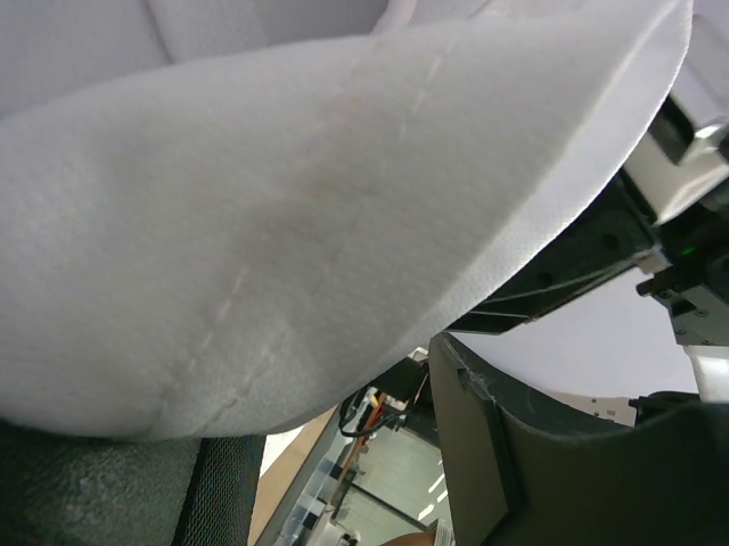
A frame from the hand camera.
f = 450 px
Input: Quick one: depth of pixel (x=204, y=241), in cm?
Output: 6.7 cm
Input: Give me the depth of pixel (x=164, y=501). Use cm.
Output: 6.2 cm
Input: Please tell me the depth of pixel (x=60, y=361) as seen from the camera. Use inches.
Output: 2.3 in
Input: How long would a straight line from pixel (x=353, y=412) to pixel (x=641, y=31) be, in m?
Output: 0.587 m
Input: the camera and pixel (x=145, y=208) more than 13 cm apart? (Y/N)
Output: N
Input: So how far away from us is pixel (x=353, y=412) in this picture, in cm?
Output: 61.4 cm
